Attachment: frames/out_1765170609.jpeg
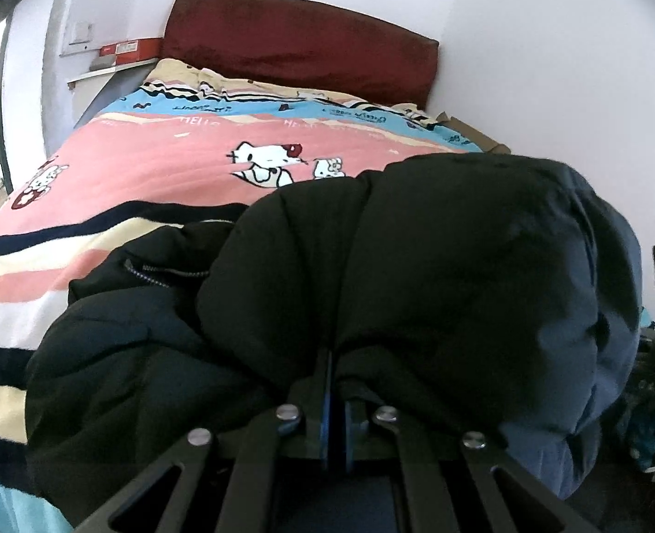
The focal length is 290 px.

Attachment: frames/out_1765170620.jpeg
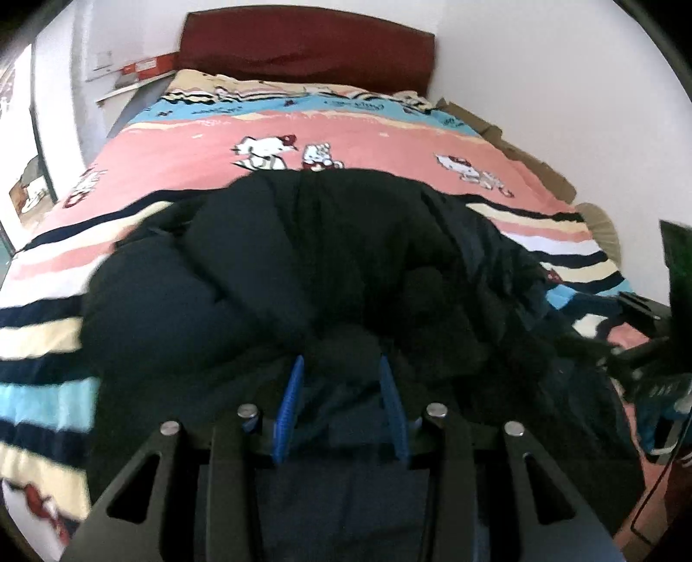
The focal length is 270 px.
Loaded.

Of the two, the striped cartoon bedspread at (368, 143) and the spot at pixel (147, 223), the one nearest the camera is the spot at pixel (147, 223).
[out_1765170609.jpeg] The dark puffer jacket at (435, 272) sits eighty-nine millimetres from the camera.
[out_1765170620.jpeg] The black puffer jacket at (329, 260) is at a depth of one hundred seventy-three millimetres.
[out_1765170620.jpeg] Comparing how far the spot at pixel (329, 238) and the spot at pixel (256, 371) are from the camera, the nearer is the spot at pixel (256, 371).
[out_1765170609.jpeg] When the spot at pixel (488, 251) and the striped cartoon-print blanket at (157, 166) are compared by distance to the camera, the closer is the spot at pixel (488, 251).
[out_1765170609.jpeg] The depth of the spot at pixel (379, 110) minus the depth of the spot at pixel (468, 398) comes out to one thousand forty-six millimetres.
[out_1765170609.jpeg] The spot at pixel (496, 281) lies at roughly seventy-nine millimetres from the camera.
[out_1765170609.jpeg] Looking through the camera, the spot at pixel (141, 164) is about three hundred sixty-two millimetres away.
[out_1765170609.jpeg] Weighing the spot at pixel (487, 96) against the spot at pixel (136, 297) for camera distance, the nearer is the spot at pixel (136, 297).
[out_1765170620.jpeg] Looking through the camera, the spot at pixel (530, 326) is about two hundred fifty millimetres away.
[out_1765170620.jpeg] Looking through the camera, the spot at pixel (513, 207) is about five hundred sixty-six millimetres away.
